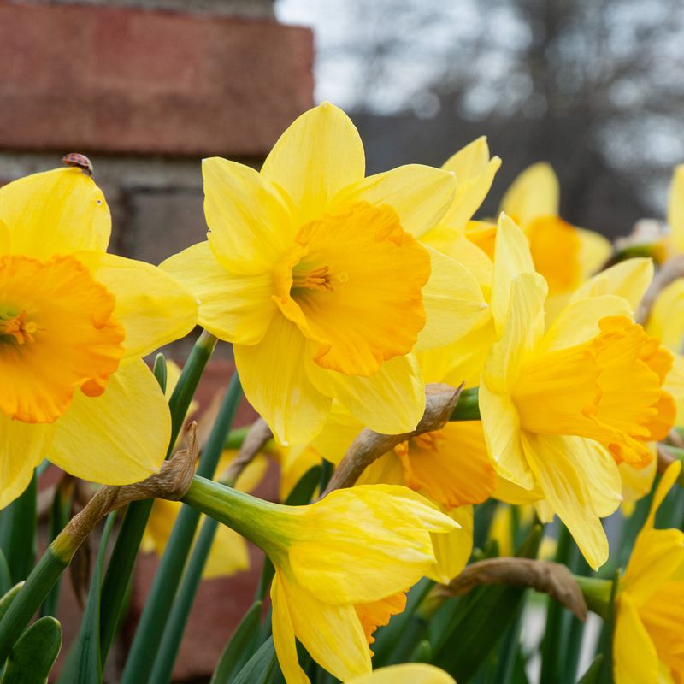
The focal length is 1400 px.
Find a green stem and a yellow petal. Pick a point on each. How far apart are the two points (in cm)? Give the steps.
Green stem: pixel (144, 507), depth ≈ 37.6 cm
Yellow petal: pixel (365, 545), depth ≈ 33.2 cm
Gap across the image ≈ 5.9 cm
Depth gap = 37.6 − 33.2 = 4.4 cm
Distance = √(gap across the image² + depth gap²) = √(5.9² + 4.4²) = 7.4 cm
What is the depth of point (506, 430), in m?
0.379
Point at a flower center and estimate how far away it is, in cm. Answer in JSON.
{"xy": [355, 287], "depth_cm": 37.8}
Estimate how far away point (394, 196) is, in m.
0.367
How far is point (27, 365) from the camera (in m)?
0.335
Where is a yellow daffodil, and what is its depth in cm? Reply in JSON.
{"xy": [569, 395], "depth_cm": 38.1}
